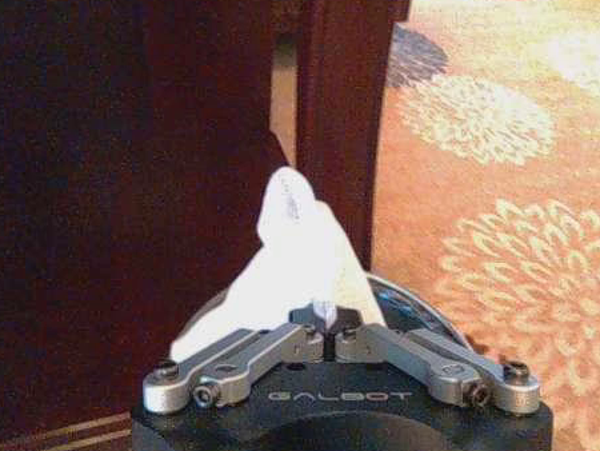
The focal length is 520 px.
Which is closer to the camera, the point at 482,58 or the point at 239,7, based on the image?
the point at 239,7

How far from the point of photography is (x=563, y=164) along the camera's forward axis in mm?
984

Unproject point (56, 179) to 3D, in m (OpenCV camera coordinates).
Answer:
(-0.351, -0.067, 0.745)

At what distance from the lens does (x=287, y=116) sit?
105.5 cm

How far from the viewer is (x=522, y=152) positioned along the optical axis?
1005 millimetres

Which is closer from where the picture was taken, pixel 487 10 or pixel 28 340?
pixel 28 340

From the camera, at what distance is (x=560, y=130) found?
1073 mm

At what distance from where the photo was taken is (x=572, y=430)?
61.3cm

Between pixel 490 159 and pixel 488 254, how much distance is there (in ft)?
0.84

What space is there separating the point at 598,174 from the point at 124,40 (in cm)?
85.5

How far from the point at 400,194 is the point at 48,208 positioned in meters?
0.55

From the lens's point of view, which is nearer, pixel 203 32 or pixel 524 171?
pixel 203 32

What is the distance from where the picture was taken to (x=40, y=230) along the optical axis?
68.1cm

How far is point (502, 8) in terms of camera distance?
153.7 cm

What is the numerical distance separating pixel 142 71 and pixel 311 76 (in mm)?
411

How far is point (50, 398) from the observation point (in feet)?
1.74

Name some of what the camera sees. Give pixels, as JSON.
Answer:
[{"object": "crumpled white tissue", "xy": [291, 260]}]

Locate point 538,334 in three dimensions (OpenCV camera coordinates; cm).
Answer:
(31.8, 14.5, 70.6)
